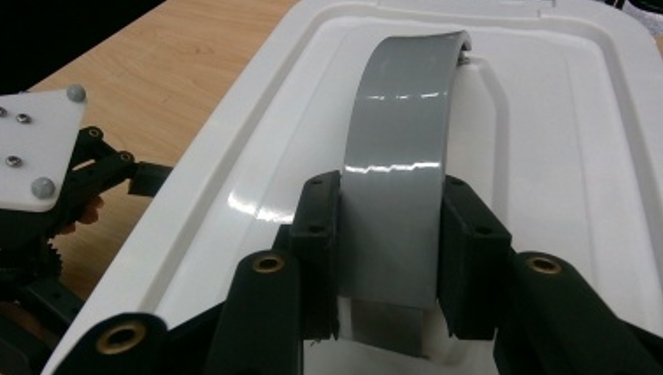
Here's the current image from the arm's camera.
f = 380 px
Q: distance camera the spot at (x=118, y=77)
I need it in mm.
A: Approx. 439 millimetres
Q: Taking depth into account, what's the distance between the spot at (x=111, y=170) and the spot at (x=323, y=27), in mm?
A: Approx. 139 millimetres
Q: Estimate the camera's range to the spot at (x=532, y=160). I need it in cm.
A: Approx. 12.4 centimetres
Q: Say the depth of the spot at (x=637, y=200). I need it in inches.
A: Approx. 4.1 inches
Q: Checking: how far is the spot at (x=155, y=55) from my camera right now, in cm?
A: Approx. 46.0 centimetres
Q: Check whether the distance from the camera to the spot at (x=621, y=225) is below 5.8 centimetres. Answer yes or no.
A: No
